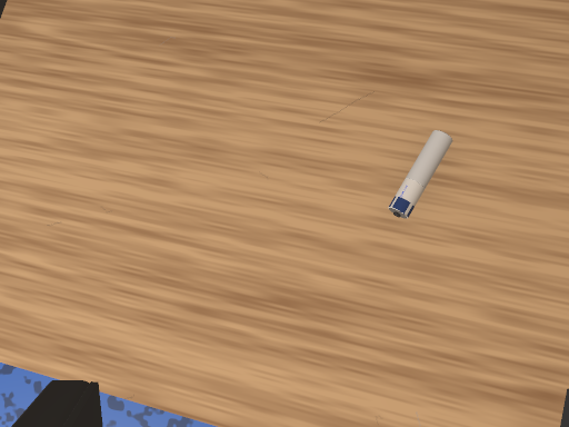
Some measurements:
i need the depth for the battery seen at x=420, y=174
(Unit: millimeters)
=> 246 mm
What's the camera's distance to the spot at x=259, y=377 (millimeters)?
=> 248 mm
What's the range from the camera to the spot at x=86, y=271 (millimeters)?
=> 275 mm
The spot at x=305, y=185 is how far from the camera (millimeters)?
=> 266 mm
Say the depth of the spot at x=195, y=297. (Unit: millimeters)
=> 262 mm
